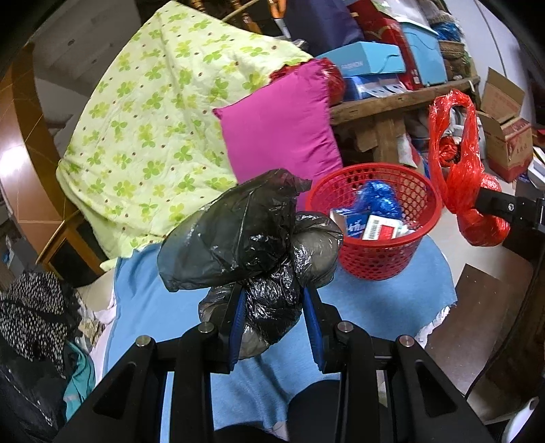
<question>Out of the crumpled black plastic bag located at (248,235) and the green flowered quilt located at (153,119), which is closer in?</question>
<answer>crumpled black plastic bag</answer>
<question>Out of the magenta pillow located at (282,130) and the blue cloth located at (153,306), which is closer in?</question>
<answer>magenta pillow</answer>
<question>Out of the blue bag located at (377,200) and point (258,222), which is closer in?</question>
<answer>point (258,222)</answer>
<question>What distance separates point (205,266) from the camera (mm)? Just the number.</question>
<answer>96</answer>
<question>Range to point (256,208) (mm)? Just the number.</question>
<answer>97</answer>
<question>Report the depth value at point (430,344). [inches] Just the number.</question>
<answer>13.1</answer>
